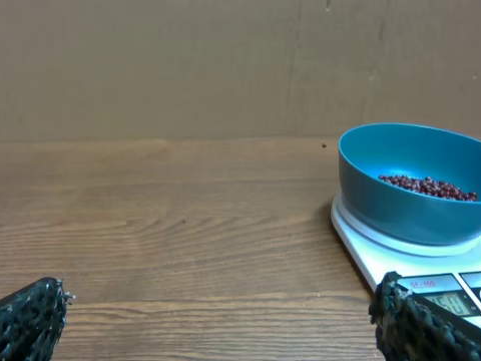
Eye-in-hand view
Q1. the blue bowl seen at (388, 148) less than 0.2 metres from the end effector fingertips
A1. no

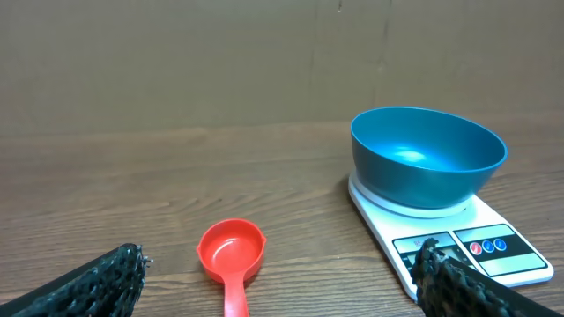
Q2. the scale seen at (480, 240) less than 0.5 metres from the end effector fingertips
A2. yes

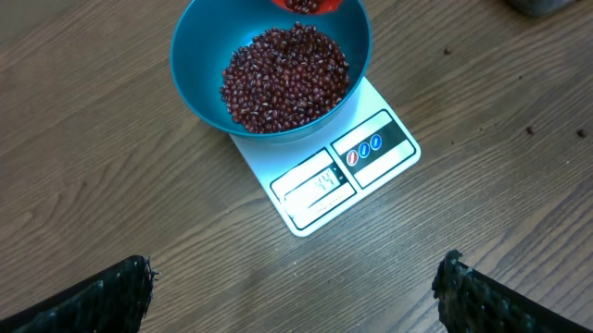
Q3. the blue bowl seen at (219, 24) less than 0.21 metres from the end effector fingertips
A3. no

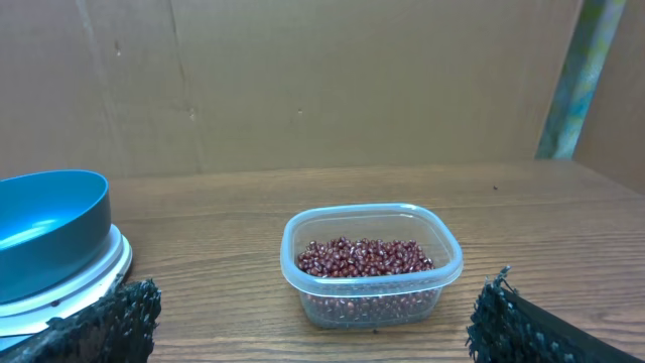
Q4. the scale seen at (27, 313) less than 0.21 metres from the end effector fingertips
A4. no

